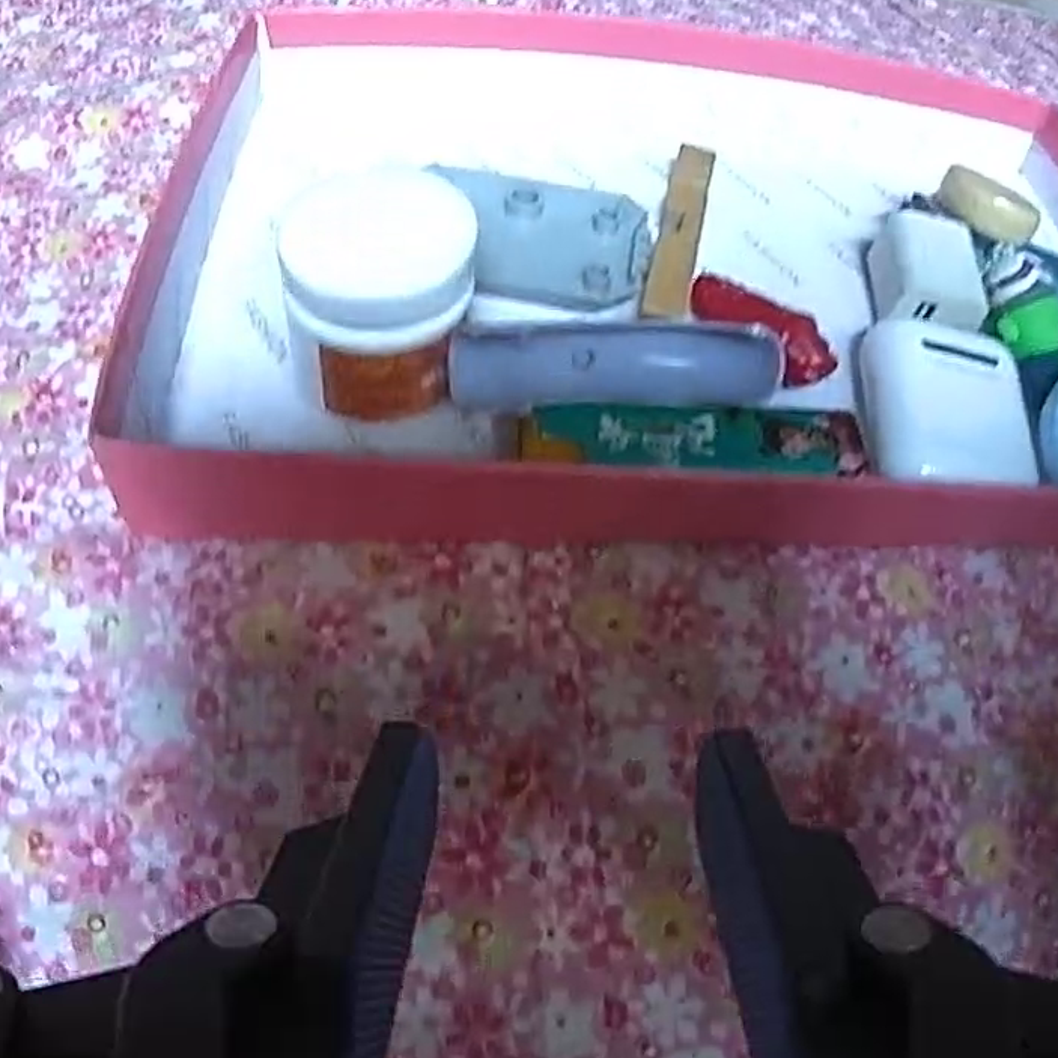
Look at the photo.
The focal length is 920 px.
Query: Give me a length estimate for the white-lidded jar.
A: 0.032 m
B: 0.053 m
Result: B: 0.053 m
Query: Could you tell me the width of the white-lidded jar?
A: 0.037 m
B: 0.017 m
Result: A: 0.037 m
Query: What's the depth to the white charger near (942, 393)?
A: 0.125 m
B: 0.200 m
Result: B: 0.200 m
